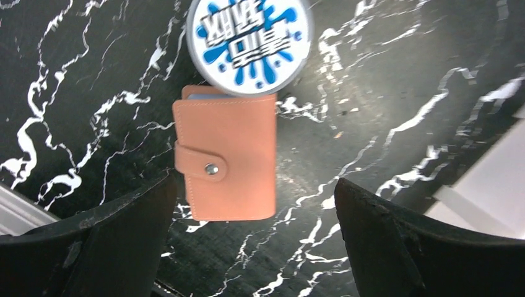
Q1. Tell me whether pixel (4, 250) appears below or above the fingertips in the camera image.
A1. below

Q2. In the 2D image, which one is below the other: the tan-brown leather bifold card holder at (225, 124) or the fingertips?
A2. the fingertips

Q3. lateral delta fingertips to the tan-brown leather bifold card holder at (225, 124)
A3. 2.2cm to the left

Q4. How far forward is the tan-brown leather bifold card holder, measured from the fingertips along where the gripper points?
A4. 6.1cm

